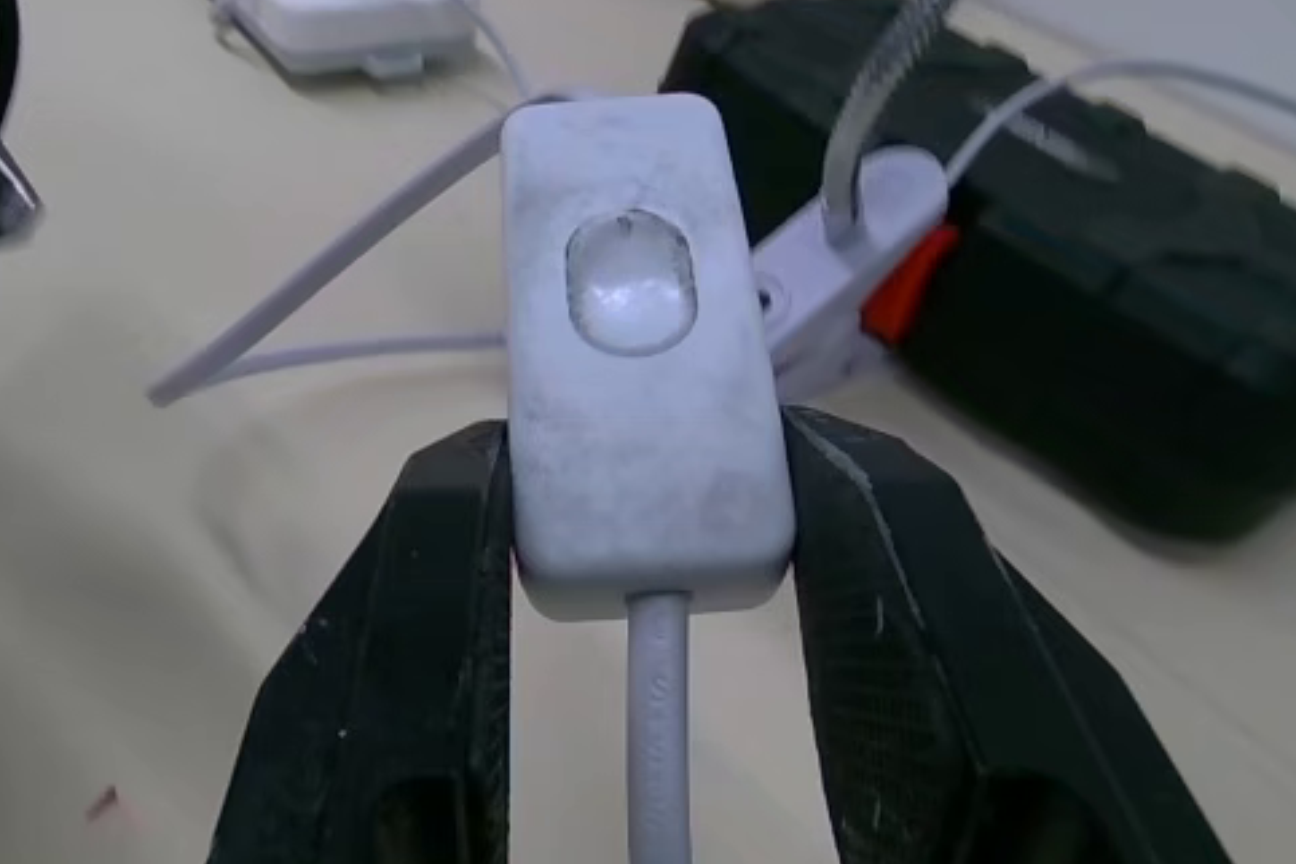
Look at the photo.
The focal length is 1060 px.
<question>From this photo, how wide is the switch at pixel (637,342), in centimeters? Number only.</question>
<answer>1.2</answer>
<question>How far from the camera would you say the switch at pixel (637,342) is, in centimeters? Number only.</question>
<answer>9.8</answer>
